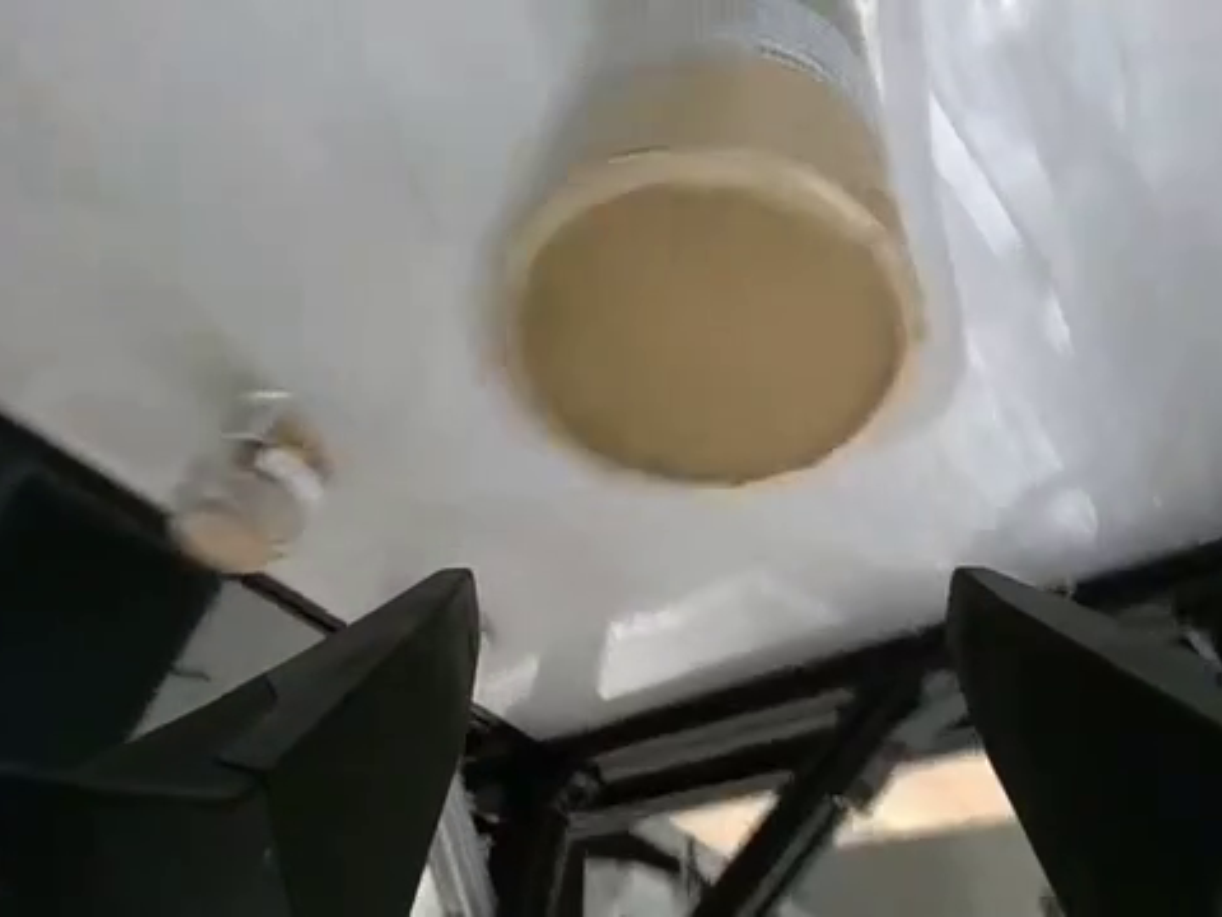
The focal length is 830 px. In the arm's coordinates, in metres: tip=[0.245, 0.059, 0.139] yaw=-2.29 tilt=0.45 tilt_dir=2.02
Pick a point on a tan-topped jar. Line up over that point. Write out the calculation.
Tan-topped jar: pixel (706, 306)
Where the gripper would land: (747, 457)
Gap right in the image ≈ -0.008 m
Gap up in the image ≈ 0.027 m
Image right, in the arm's axes = (cos(yaw), sin(yaw)) = (cos(-2.29), sin(-2.29)) = (-0.659, -0.752)
Image up, in the arm's axes = (-sin(yaw), cos(yaw)) = (0.752, -0.659)
Move = gap right · image right + gap up · image up = -0.008 · (-0.659, -0.752) + 0.027 · (0.752, -0.659) = (0.026, -0.012) m
Target = tip + move = (0.245, 0.059) + (0.026, -0.012) = (0.271, 0.047) m
Length of the move = √(0.026² + (-0.012)²) = 0.029 m
Lined up before the move (within 0.02 m)? 0.029 ≥ 0.02, so no
